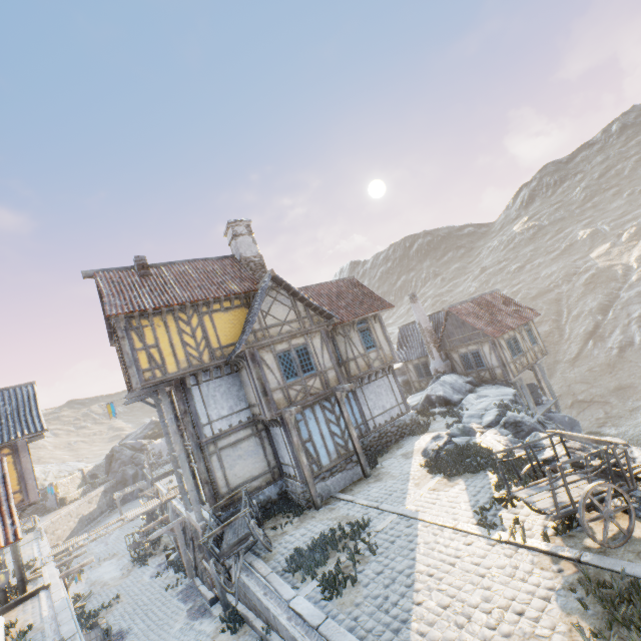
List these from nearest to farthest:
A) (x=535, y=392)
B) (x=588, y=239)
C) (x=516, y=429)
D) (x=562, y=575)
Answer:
1. (x=562, y=575)
2. (x=516, y=429)
3. (x=535, y=392)
4. (x=588, y=239)

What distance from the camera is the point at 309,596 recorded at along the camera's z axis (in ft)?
26.4

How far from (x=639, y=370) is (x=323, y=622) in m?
41.6

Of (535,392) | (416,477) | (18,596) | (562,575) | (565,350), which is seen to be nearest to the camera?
(562,575)

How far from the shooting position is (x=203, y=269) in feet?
55.3

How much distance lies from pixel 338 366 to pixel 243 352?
4.48 meters

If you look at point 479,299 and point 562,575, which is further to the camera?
point 479,299

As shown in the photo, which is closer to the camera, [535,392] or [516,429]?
[516,429]

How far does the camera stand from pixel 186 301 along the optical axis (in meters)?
14.2

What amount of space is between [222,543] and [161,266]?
1268cm

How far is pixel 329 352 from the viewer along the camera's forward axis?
15.2 m

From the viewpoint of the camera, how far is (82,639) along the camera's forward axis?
9672 millimetres

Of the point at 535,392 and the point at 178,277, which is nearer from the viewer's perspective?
the point at 178,277

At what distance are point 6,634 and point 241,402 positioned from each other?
11.5m

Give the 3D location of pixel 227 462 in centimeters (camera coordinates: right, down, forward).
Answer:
(-405, 619, 1401)

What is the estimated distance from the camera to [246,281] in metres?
16.7

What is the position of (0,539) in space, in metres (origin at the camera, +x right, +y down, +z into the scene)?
(-10.58, 7.24, 10.60)

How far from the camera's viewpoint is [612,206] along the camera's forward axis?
232 ft

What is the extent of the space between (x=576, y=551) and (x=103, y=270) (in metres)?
18.9

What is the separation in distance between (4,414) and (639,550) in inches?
959

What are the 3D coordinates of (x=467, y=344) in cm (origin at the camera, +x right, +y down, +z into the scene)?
(1049, 168, 2291)

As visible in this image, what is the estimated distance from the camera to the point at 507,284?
69.4 m

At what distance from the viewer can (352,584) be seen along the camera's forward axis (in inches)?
309
